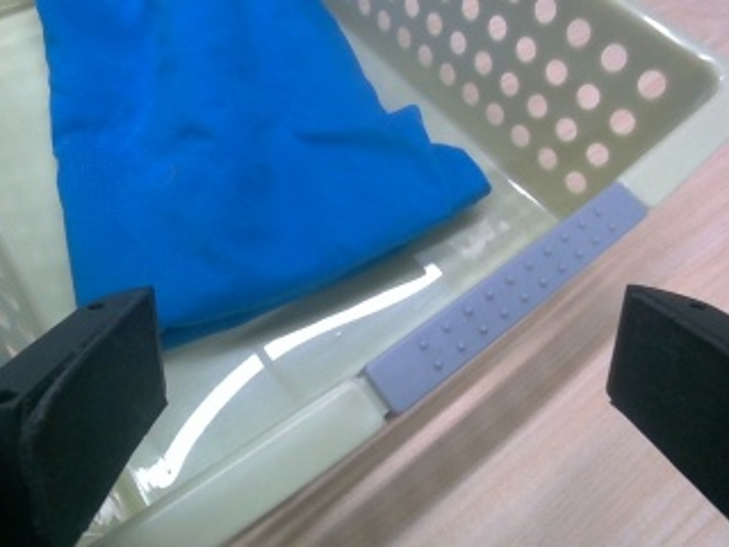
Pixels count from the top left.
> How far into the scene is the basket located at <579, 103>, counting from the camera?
18.3 centimeters
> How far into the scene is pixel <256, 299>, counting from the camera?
15.9 centimeters
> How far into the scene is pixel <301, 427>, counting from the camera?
8.3 centimeters
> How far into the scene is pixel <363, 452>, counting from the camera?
16.2 centimeters
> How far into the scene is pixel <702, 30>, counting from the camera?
30.4 centimeters
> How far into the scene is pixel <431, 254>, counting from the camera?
20.0 centimeters
